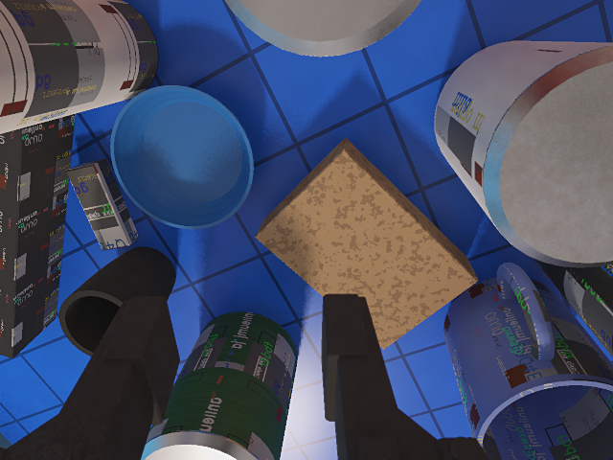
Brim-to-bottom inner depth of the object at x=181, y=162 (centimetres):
1.8
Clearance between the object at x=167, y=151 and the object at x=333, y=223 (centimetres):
1.7
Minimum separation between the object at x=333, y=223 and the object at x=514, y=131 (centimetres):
3.1
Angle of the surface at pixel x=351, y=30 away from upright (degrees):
89
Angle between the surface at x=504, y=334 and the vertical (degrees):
1
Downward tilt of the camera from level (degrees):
65
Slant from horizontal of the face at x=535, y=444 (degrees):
90
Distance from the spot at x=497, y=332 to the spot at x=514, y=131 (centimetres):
13.6
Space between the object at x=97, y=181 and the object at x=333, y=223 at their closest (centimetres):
8.7
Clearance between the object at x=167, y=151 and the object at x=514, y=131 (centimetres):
9.9
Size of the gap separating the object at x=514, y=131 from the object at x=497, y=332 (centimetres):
3.3
